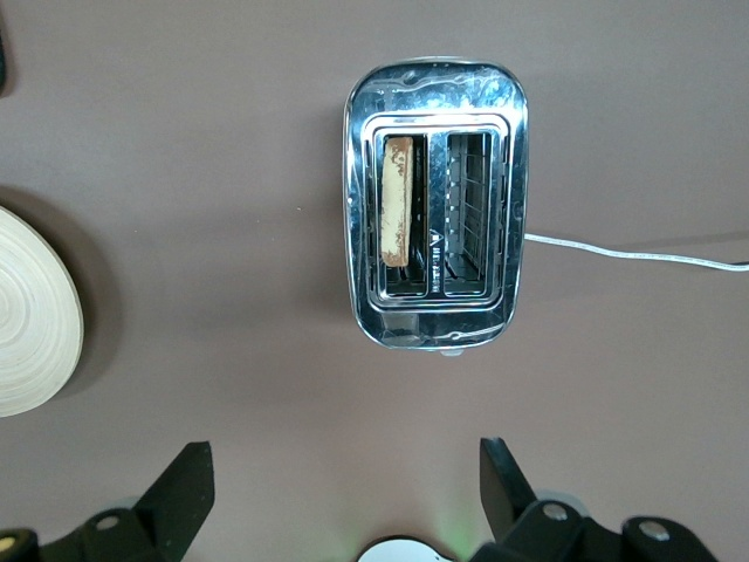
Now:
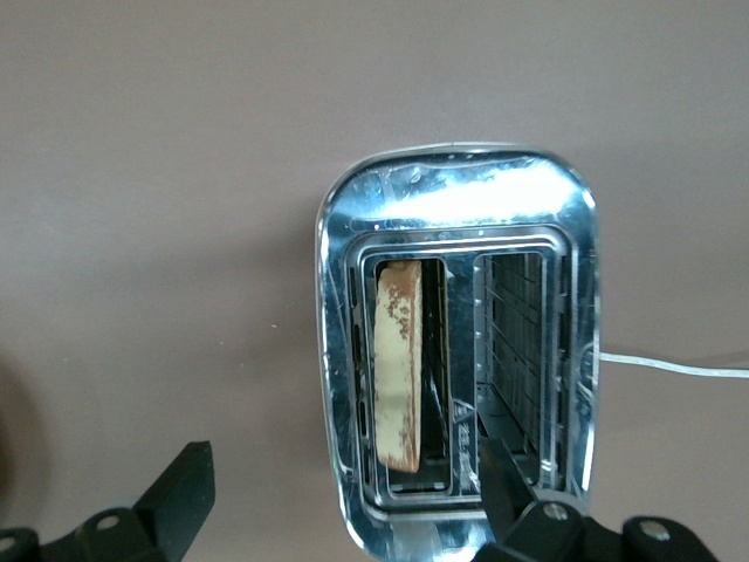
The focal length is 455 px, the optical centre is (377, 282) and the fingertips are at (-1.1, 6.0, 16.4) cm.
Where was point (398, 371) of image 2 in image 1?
[396, 195]
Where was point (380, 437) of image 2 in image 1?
[384, 237]
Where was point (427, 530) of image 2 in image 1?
[411, 319]
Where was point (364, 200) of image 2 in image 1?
[377, 92]
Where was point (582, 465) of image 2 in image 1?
[512, 279]
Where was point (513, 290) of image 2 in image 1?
[478, 174]
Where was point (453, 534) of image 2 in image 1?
[427, 324]
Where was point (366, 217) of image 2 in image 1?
[378, 104]
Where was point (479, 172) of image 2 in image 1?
[452, 76]
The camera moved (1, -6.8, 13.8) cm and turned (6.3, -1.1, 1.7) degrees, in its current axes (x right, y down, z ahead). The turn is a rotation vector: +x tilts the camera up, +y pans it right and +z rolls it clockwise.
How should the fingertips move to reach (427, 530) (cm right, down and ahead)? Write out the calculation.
Match in image 1: (411, 319)
Lens distortion: small
With the camera's turn undone = (411, 319) rotated by (-6.3, 1.1, -1.7) degrees = (422, 369)
Shift in y = 369 - 530 = -161 px
Pixels from centre = 369 - 282 = 87 px
Depth = (focal length · move down - pixels from centre · move ahead) / shift = (455 · (-6.8) - 87 · 13.8) / (-161) = (-3094 - 1200.6) / (-161) = -4294.6 / (-161) = 26.7 cm
Right of the camera ≈ 3.0 cm
Down from the camera ≈ 14.8 cm
Offset = (right, down, depth) - fingertips = (3.0, 14.8, 26.7) - (-1.1, 6.0, 16.4) = (4.1, 8.8, 10.3) cm
Between the fingers? no
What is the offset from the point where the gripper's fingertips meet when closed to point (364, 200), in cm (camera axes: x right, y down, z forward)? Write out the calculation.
Match in image 1: (377, 92)
Lens distortion: small
With the camera's turn undone = (377, 92) rotated by (-6.3, 1.1, -1.7) degrees = (381, 148)
Shift in y = 148 - 200 = -52 px
Pixels from centre = 148 - 282 = -134 px
Depth = (focal length · move down - pixels from centre · move ahead) / shift = (455 · (-6.8) - (-134) · 13.8) / (-52) = (-3094 - (-1849.2)) / (-52) = -1244.8 / (-52) = 23.9 cm
Right of the camera = (x - centre x) · depth / focal length = (364 - 377) · 23.9 / 455 = -0.7 cm
Down from the camera = (y - centre y) · depth / focal length = (200 - 282) · 23.9 / 455 = -4.3 cm
Offset = (right, down, depth) - fingertips = (-0.7, -4.3, 23.9) - (-1.1, 6.0, 16.4) = (0.4, -10.3, 7.5) cm
Between the fingers? no
